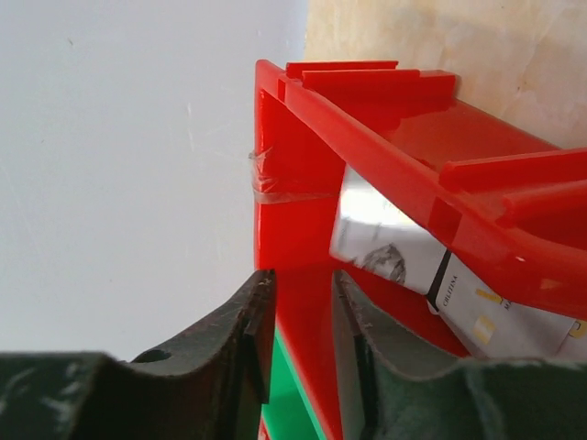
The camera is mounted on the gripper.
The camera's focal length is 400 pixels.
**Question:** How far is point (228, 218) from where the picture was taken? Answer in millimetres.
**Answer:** That's 399 millimetres.

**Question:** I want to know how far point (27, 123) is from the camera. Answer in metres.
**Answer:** That's 0.289 metres.

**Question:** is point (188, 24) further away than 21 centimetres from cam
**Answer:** Yes.

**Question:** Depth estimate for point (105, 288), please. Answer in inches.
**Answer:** Depth: 15.6 inches.

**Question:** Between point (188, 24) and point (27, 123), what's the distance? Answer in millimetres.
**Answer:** Approximately 134 millimetres.

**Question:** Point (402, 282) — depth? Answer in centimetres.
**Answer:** It's roughly 19.1 centimetres from the lens.

